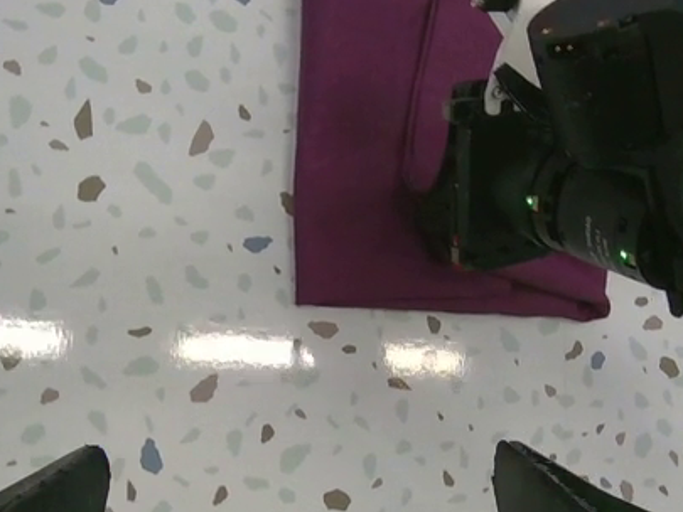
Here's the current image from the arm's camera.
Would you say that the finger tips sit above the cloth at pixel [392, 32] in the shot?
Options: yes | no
no
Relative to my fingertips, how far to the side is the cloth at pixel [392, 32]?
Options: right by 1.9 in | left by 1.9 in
right by 1.9 in
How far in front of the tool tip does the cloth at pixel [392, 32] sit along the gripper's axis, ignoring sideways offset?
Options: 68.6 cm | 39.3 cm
39.3 cm
